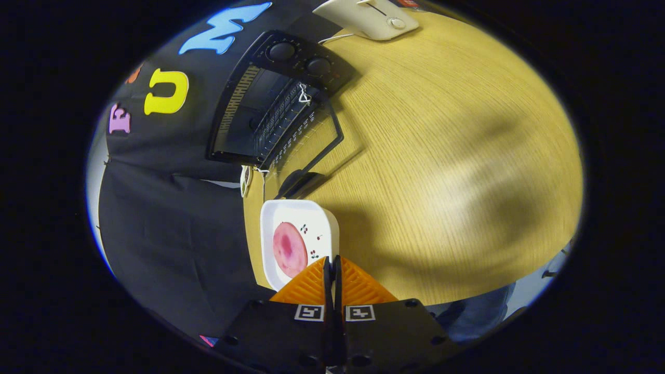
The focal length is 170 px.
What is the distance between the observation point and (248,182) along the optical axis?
59.1 centimetres

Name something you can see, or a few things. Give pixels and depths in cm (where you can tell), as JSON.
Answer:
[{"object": "plate", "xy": [319, 225]}, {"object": "oven", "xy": [275, 104]}, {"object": "dark handle", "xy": [301, 183], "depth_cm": 25.7}, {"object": "pale appliance", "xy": [371, 17]}]

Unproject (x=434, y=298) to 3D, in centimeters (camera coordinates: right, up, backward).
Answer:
(11.2, -13.8, -13.4)

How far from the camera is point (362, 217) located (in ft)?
0.713

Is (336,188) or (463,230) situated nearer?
(463,230)

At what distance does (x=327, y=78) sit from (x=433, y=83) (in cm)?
16.0

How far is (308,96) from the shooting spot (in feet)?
0.731

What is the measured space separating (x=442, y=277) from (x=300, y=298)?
148mm

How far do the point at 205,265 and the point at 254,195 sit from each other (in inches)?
21.49

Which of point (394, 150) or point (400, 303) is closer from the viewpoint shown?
point (400, 303)

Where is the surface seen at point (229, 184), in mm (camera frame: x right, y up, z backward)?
(-733, 72, -1002)

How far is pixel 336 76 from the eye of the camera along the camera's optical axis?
20.7 centimetres

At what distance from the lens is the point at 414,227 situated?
0.544 feet

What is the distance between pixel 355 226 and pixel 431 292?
142mm

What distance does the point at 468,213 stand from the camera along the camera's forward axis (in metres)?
0.124

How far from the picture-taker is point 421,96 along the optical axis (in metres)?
0.150

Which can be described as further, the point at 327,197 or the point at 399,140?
the point at 327,197

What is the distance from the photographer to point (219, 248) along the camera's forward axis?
69.8 cm
